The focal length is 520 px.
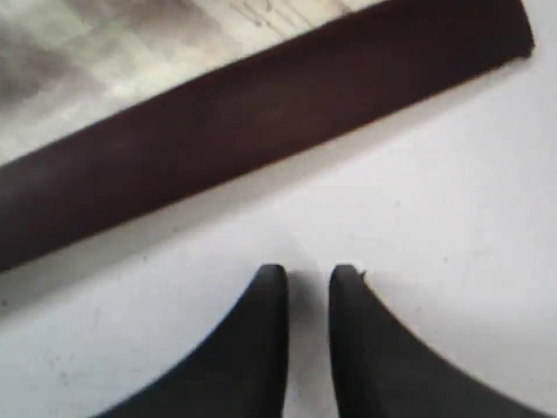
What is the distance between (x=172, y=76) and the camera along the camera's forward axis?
0.402ft

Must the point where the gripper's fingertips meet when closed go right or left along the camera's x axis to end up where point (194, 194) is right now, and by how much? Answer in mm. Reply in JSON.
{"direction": "left", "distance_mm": 27}

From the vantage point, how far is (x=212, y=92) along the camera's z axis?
4.84 inches

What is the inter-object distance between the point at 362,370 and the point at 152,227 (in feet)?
0.214

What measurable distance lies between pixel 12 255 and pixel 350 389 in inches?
3.04

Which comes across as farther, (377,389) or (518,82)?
(518,82)

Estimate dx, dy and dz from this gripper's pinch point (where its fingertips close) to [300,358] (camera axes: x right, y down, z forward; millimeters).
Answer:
(-2, 13, 5)

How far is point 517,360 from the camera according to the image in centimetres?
13.4

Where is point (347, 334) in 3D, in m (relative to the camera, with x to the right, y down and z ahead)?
(0.012, 0.022, 0.095)

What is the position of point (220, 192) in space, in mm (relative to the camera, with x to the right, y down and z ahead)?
(-14, -4, 126)

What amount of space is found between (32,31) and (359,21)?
0.249 ft

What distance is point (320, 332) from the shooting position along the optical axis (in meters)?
0.129

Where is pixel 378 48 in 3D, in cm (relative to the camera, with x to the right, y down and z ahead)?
(2.5, -4.0, 12.9)

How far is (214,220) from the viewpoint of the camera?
126 mm

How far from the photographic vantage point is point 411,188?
0.132 meters

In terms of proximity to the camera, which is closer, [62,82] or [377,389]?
[377,389]

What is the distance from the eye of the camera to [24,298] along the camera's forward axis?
0.121 metres

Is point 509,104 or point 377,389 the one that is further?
point 509,104

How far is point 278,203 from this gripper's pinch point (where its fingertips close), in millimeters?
25

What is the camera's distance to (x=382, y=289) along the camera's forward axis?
0.131 meters

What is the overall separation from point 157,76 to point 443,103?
0.237ft

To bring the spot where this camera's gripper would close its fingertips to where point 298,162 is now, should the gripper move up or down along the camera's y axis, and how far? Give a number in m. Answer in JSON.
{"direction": "up", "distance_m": 0.034}

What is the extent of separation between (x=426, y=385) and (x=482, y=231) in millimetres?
75

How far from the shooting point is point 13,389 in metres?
0.121

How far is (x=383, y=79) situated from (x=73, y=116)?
7.4 centimetres
